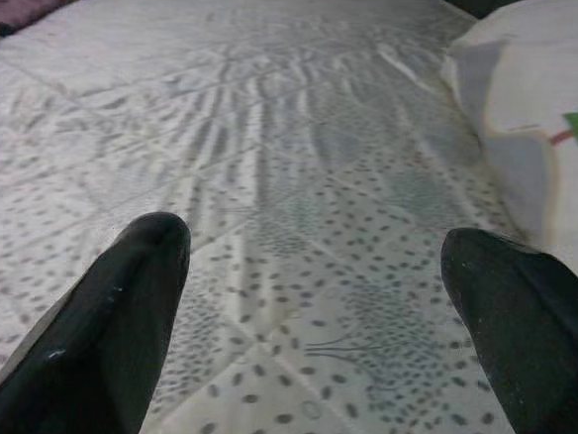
<question>Which lies at a shorter distance from the camera: the point at [373, 143] or the point at [294, 226]?</question>
<answer>The point at [294, 226]</answer>
<question>how far away is the point at [485, 132] from the camera in this shot</question>
<answer>47.4 centimeters</answer>
<question>how much further back is the point at [383, 241] compared to the point at [285, 383]</question>
<answer>10.4 centimeters</answer>
<question>Depth to the point at [265, 54], please.</question>
<answer>76.4 centimeters</answer>
<question>Compute the depth of the point at [478, 286] in camera coordinates.</question>
<answer>8.6 centimeters</answer>
<question>What is the direct line distance between the point at [485, 132] and the point at [294, 226]?</question>
<answer>27.9 centimeters</answer>
<question>Report the point-to-point distance between the point at [285, 383] and the point at [373, 143].</question>
<answer>33.3 centimeters</answer>
